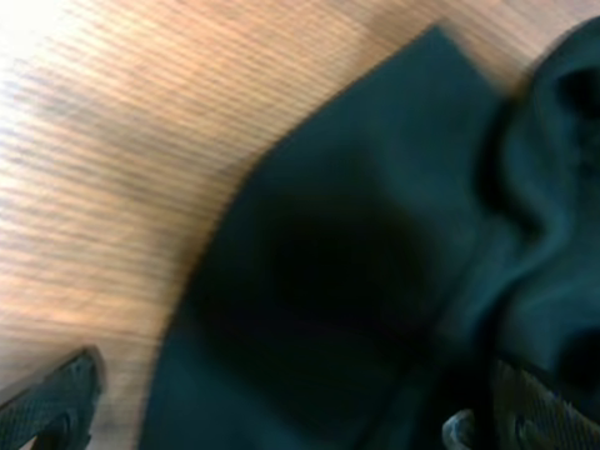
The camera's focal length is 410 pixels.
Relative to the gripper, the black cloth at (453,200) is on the right.
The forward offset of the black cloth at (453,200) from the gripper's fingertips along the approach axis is 0.04 metres.
